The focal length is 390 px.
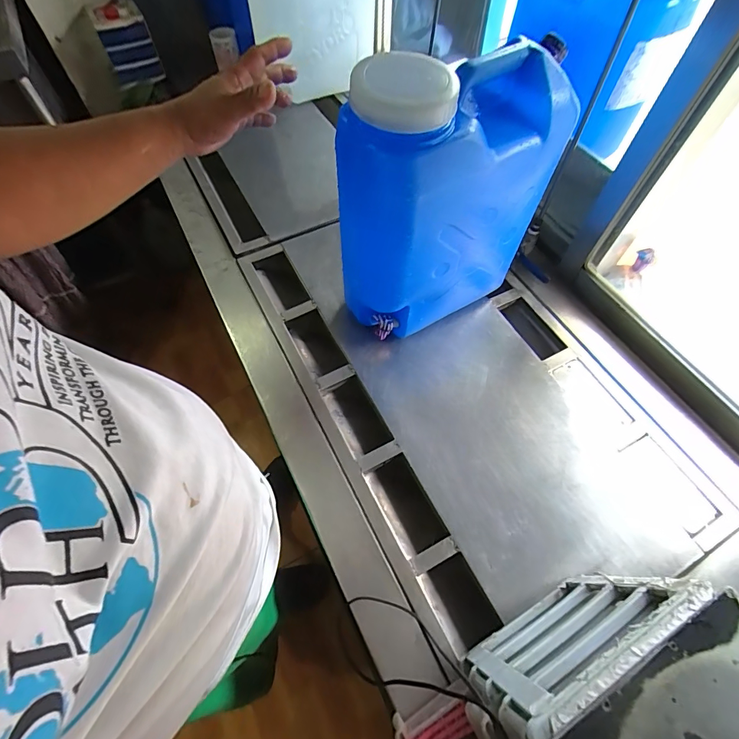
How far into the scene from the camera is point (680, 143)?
56.1 cm

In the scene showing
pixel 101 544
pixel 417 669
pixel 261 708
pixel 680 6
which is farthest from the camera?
pixel 261 708

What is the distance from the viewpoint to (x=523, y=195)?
1.815 feet

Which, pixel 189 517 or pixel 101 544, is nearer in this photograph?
pixel 101 544

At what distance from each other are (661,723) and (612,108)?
0.900 meters

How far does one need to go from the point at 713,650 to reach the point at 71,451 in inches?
19.99

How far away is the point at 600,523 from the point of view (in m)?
0.598

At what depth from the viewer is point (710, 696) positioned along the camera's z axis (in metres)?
0.314

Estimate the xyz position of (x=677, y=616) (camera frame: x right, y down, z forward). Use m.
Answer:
(0.268, 0.215, 0.342)

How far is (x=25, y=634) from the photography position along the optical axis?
16.0cm

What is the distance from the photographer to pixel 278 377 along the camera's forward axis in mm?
716

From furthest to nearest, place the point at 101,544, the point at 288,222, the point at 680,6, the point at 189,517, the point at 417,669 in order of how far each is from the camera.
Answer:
the point at 288,222
the point at 680,6
the point at 417,669
the point at 189,517
the point at 101,544

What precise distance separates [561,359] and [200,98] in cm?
66.8

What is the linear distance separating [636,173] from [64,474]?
79.1cm

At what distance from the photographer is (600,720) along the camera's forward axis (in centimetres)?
30.5

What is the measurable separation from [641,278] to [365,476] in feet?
2.263

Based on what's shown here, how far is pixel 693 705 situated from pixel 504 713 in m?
0.148

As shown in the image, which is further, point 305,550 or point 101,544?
point 305,550

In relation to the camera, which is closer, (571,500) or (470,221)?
(470,221)

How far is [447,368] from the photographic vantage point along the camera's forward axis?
73.8 centimetres

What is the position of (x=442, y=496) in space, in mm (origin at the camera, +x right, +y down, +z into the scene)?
(117, 201, 624)

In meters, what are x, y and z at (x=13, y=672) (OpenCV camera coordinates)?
(-0.137, 0.116, 0.151)

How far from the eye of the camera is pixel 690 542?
592 mm
